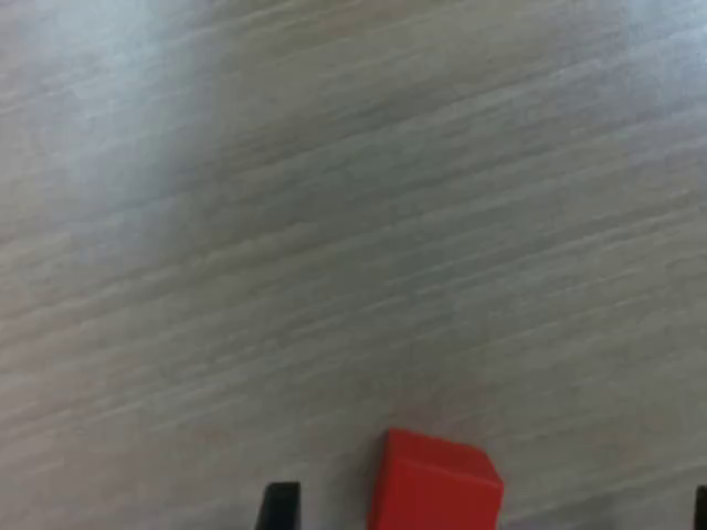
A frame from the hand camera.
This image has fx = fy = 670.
> Tell me the distance from the viewpoint to the point at (39, 218).
175 millimeters
> Please tell me the depth of the point at (471, 242) as seen from the camera.
172 millimeters
> Please compute the straight-line distance between the point at (71, 383) and the point at (562, 83).
147 millimeters
> the depth at the point at (349, 167)?
172 millimeters
> Camera-to-point at (71, 383) range?
176 millimeters
